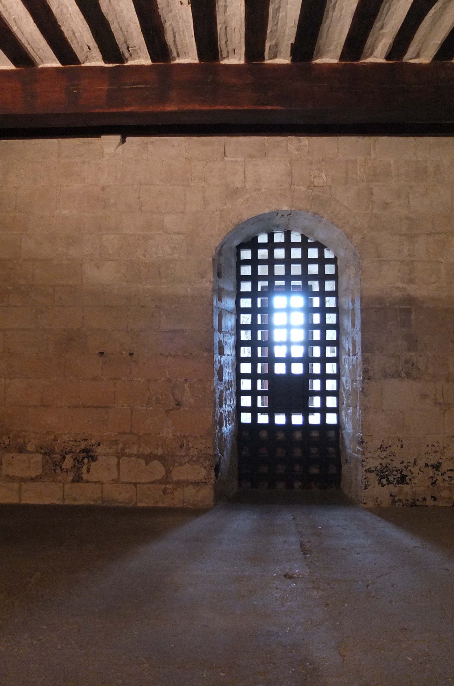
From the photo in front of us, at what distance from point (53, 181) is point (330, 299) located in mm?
3033

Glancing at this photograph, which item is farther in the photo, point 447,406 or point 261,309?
point 261,309

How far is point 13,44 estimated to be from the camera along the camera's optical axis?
2951 mm

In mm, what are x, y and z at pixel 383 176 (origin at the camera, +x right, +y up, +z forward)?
(1473, 1562, 3865)

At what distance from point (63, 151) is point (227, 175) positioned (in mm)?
1604

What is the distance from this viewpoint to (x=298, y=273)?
449cm

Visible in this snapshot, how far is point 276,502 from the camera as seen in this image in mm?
3924

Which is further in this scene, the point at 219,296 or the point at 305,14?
the point at 219,296

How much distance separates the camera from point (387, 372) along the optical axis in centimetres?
376

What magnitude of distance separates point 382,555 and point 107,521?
212cm

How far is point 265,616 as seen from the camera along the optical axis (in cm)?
210

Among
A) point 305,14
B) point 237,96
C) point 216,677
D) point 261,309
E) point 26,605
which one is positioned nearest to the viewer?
point 216,677

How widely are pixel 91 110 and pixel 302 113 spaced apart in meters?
1.65

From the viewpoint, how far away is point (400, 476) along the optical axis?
370cm

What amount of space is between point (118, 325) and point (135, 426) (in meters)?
0.94

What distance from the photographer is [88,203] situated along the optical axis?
3914mm

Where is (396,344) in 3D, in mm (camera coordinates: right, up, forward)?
(1550, -15, 3773)

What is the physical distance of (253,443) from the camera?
4.33 meters

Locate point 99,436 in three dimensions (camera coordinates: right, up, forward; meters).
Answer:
(-1.17, -0.86, 3.79)

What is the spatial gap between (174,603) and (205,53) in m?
3.65

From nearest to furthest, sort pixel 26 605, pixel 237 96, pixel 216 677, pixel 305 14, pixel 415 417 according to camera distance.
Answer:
1. pixel 216 677
2. pixel 26 605
3. pixel 305 14
4. pixel 237 96
5. pixel 415 417

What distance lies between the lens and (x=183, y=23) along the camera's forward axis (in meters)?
2.80

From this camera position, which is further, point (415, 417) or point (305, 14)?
point (415, 417)
